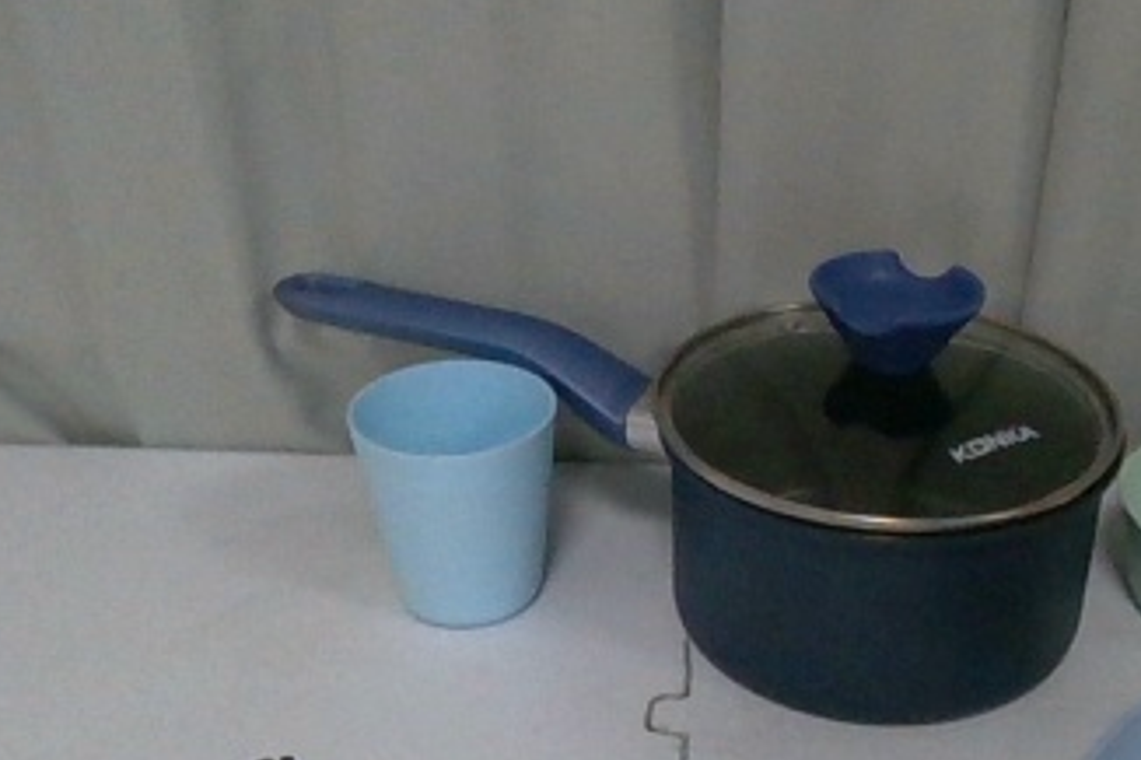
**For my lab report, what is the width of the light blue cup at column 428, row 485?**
0.06 meters.

